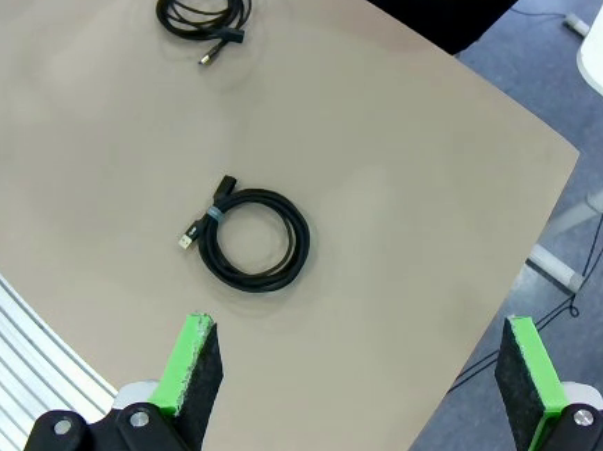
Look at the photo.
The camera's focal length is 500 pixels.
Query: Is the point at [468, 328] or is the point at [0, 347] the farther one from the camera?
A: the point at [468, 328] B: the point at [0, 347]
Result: B
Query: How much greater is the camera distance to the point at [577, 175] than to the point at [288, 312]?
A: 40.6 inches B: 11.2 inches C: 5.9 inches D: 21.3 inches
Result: A
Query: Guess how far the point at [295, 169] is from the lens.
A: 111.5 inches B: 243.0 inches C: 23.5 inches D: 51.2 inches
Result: C
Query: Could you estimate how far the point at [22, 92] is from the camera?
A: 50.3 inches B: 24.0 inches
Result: B
